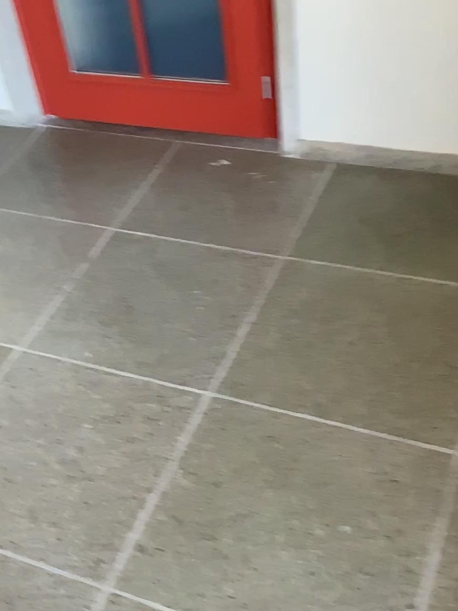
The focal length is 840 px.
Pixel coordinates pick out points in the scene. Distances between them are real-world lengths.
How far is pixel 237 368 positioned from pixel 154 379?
0.26 metres

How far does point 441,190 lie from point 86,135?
1573mm

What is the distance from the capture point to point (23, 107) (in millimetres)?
3803

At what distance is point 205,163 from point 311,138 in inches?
17.6

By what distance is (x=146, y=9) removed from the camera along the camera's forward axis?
3342mm

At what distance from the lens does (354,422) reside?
2.38 m

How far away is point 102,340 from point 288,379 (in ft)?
2.09

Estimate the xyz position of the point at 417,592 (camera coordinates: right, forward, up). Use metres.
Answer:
(0.44, 1.98, -0.67)

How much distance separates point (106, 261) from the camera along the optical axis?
305 centimetres

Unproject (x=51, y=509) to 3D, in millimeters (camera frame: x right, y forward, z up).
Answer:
(-484, 2252, -557)

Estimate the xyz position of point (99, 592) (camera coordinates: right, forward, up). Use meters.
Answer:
(-0.32, 2.05, -0.71)

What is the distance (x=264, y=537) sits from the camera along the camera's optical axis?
2.14m

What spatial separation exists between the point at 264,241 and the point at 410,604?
4.77 feet

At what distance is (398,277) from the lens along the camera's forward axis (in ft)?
9.26

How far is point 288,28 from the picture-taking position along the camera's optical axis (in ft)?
10.2

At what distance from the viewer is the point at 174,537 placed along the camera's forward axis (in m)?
2.16

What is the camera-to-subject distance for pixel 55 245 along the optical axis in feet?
10.3
